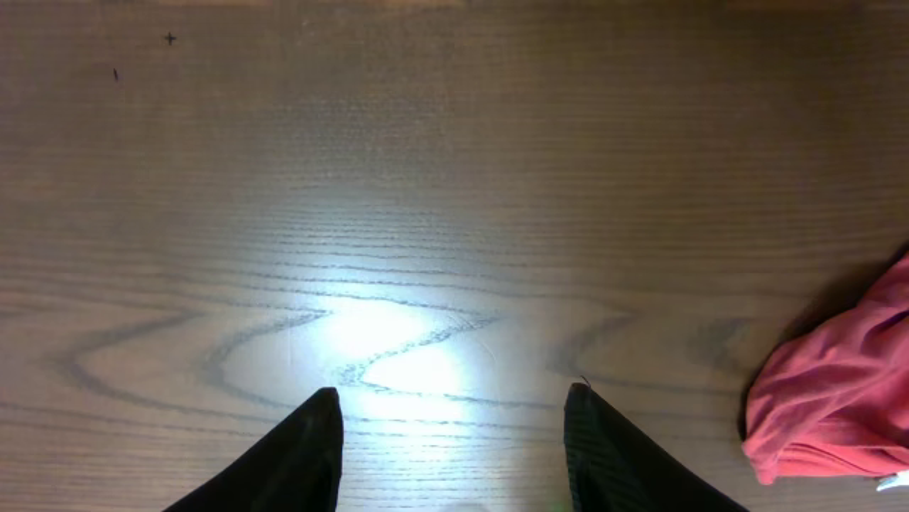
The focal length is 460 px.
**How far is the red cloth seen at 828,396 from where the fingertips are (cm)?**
30 centimeters.

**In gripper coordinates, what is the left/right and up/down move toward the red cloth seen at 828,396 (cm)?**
Right: 23 centimeters, down: 13 centimeters.

